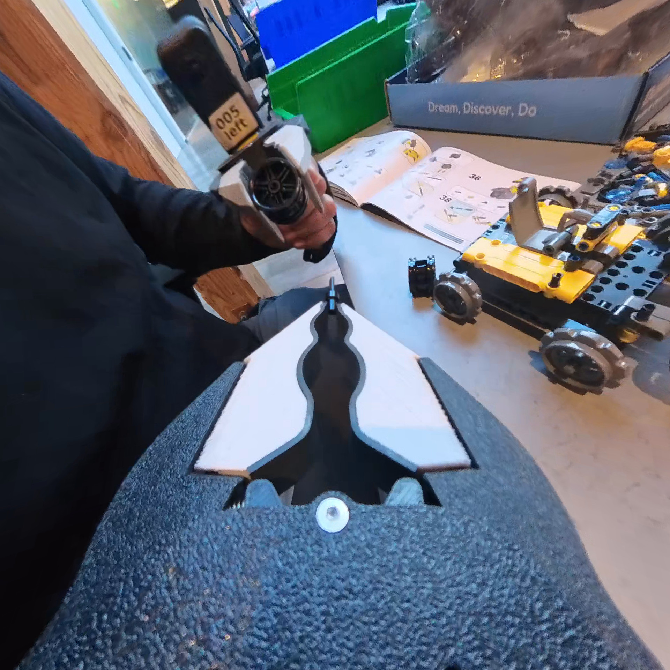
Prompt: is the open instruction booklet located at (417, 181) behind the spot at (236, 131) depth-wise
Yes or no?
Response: yes

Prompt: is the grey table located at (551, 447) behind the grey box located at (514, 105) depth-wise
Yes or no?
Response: no

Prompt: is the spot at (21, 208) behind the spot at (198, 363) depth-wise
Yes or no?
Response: no

